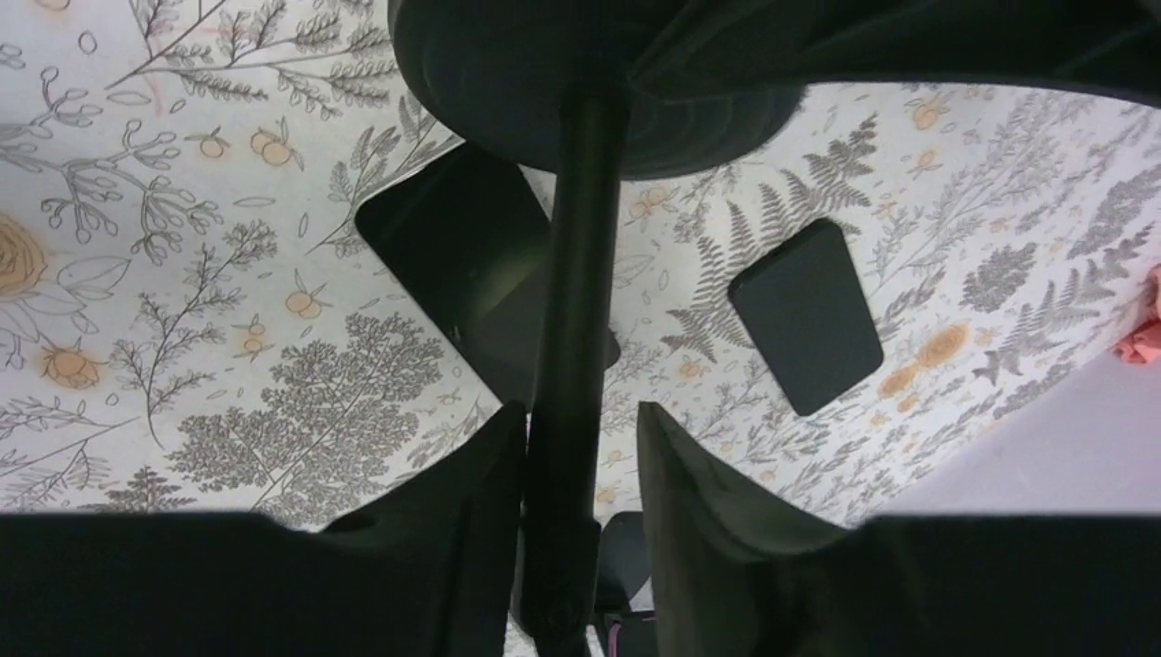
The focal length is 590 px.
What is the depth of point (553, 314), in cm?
13.3
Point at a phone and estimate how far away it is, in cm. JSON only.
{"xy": [807, 315], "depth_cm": 35.3}
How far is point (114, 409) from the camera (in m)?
0.257
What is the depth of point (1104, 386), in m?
0.533
